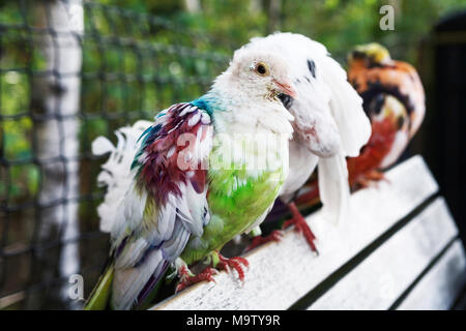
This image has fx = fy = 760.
I'd like to know the width of the white wooden plank at pixel (x=296, y=258). About 7.3 cm
How long is it, the painted pigeon at pixel (x=195, y=179)? About 31.0 cm
